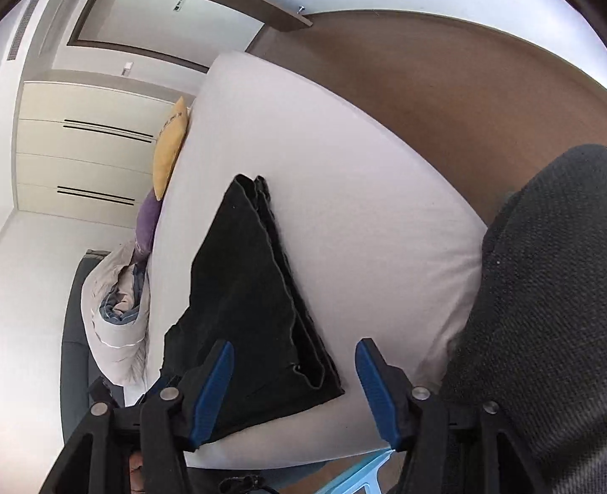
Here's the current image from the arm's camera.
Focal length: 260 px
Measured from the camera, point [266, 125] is 25.2 centimeters away.
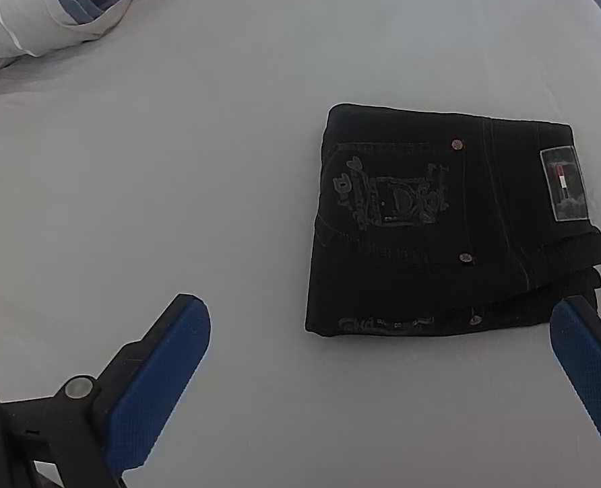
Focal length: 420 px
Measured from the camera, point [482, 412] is 27.2 centimeters away.
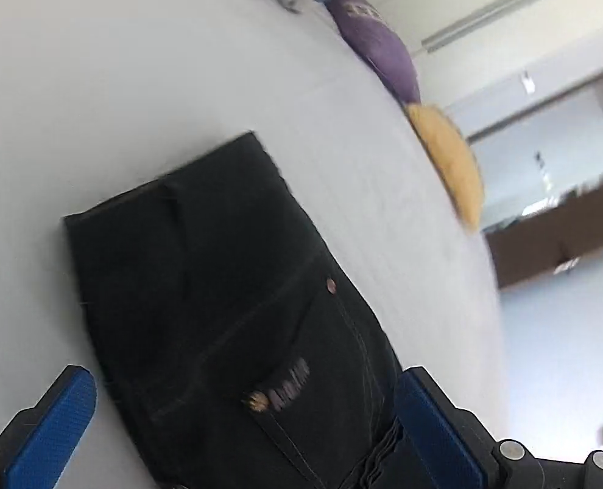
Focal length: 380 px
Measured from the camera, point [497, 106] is 241.1 centimeters away.
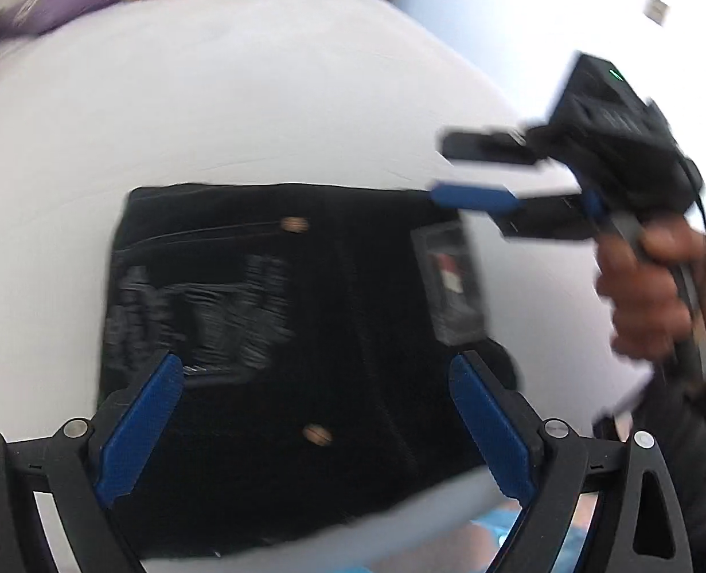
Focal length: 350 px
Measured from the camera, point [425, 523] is 19.7 centimeters away.
